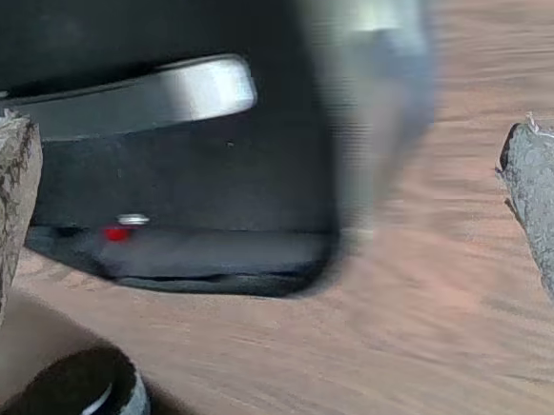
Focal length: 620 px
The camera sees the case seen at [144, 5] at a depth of 27.9 cm.
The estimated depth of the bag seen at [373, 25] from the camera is 39.0 cm.
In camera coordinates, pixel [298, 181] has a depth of 29.5 cm.
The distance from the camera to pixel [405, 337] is 51.1 cm.
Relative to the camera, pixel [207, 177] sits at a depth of 31.6 cm.
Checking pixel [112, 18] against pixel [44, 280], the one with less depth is pixel [112, 18].
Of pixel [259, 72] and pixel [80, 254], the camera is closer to pixel [259, 72].
